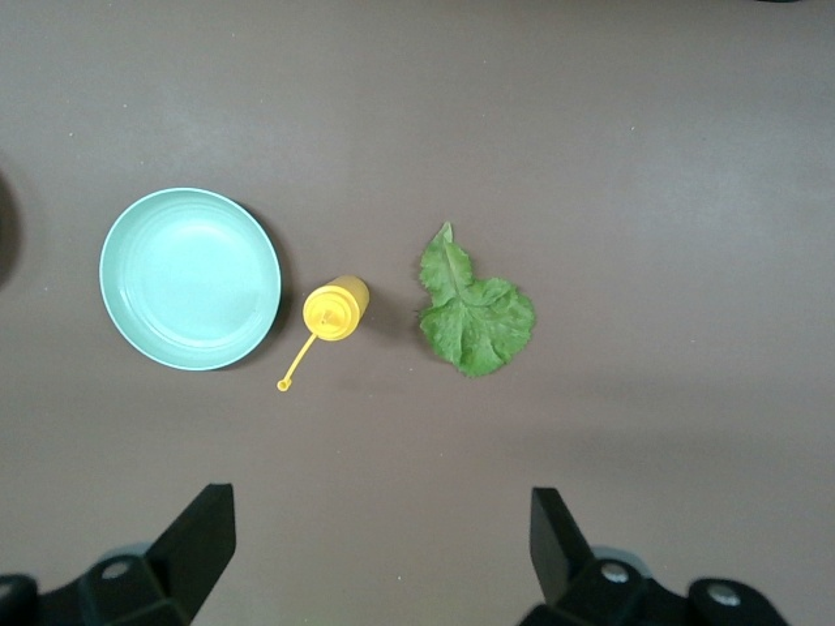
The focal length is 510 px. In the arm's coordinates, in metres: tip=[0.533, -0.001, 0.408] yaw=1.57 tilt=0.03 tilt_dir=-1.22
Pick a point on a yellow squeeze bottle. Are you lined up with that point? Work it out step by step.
Yellow squeeze bottle: pixel (334, 307)
Going straight down, the gripper lands at: (418, 322)
Error right in the picture ≈ -0.064 m
Error up in the picture ≈ 0.035 m
Picture right, in the arm's axes = (cos(yaw), sin(yaw)) = (cos(1.57), sin(1.57)) = (0.001, 1.000)
Picture up, in the arm's axes = (-sin(yaw), cos(yaw)) = (-1.000, 0.001)
Move = error right * picture right + error up * picture up = -0.064 * (0.001, 1.000) + 0.035 * (-1.000, 0.001) = (-0.035, -0.064) m
Goal = tip + move = (0.533, -0.001) + (-0.035, -0.064) = (0.498, -0.065) m
Length of the move = sqrt((-0.035)^2 + (-0.064)^2) = 0.073 m
Lined up (within 0.02 m)? 0.073 >= 0.02, so no
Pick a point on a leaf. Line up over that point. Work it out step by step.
Leaf: pixel (476, 325)
Going straight down, the gripper lands at: (418, 322)
Error right in the picture ≈ 0.066 m
Error up in the picture ≈ -0.003 m
Picture right, in the arm's axes = (cos(yaw), sin(yaw)) = (cos(1.57), sin(1.57)) = (0.001, 1.000)
Picture up, in the arm's axes = (-sin(yaw), cos(yaw)) = (-1.000, 0.001)
Move = error right * picture right + error up * picture up = 0.066 * (0.001, 1.000) + (-0.003) * (-1.000, 0.001) = (0.003, 0.066) m
Goal = tip + move = (0.533, -0.001) + (0.003, 0.066) = (0.536, 0.065) m
Length of the move = sqrt(0.003^2 + 0.066^2) = 0.066 m
Lined up already (within 0.02 m)? 0.066 >= 0.02, so no
